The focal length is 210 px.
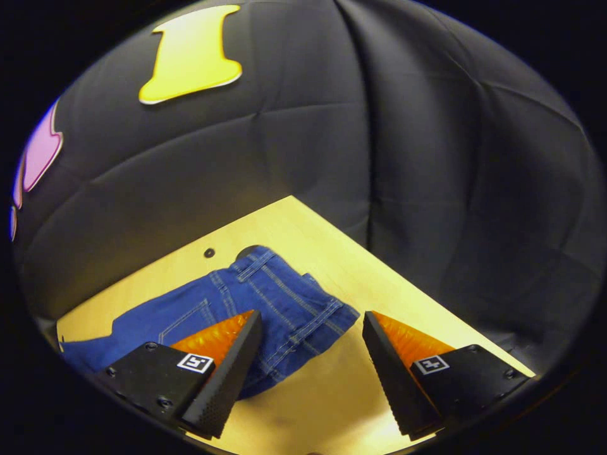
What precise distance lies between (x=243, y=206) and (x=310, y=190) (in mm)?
154

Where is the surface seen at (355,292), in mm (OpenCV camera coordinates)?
(59, 83, 214)

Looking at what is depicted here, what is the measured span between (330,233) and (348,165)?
225mm

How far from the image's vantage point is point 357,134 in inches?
15.92

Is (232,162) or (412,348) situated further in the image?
(232,162)

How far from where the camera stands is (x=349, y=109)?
0.358 metres

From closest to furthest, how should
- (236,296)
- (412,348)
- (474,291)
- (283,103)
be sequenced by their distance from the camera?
1. (412,348)
2. (236,296)
3. (283,103)
4. (474,291)

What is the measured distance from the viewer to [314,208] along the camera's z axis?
480 millimetres

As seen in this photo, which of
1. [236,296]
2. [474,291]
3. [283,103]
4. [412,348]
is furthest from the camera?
[474,291]

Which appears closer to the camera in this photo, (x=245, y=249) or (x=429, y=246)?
(x=245, y=249)

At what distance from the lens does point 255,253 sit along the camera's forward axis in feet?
0.808

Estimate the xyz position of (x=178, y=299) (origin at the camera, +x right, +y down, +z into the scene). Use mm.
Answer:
(-156, 100, 202)

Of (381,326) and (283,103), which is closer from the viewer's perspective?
(381,326)

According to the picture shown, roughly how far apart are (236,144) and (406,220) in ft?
1.476

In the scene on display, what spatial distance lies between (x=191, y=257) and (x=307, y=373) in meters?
0.301

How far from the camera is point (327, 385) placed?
12.2 centimetres

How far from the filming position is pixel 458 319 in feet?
0.473

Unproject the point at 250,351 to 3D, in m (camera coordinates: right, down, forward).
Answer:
(-0.035, 0.090, 0.105)

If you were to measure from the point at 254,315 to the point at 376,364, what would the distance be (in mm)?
95

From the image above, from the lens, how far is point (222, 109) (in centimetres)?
24.3

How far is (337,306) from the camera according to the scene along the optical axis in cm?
17.9

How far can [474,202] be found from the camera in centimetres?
35.6
